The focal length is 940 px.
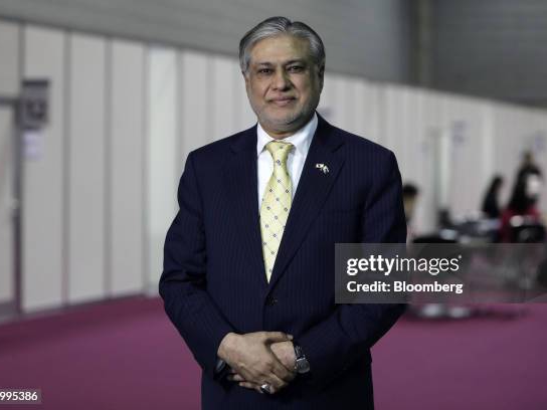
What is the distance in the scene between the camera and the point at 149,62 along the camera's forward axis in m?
11.4

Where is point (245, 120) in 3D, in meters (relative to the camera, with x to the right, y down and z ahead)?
(-0.38, -1.16, 12.83)

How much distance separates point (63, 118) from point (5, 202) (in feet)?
3.93

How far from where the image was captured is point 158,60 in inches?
450

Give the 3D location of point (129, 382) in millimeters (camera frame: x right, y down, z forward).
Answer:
(-967, 1190, 6319)

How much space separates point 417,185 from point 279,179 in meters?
15.4

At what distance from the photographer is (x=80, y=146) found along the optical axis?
10.2m

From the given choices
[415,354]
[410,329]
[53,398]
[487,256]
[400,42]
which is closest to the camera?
[53,398]

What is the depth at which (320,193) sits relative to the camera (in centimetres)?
210

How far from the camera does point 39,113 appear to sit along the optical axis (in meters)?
9.59

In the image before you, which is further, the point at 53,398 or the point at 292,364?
the point at 53,398

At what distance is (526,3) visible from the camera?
22.8m

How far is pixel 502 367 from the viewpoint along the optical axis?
691 cm

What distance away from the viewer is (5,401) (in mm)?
4864

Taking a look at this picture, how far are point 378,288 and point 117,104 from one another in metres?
8.92

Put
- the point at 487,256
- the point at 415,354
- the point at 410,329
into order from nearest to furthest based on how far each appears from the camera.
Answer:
the point at 415,354
the point at 410,329
the point at 487,256

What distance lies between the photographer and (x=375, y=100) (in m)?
16.5

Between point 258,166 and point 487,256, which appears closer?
point 258,166

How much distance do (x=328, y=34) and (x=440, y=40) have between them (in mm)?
5992

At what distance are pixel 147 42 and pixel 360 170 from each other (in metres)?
9.45

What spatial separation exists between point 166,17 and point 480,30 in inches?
470

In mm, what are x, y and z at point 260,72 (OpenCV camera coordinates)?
(-28, -293, 2090)

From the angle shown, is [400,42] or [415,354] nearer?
[415,354]
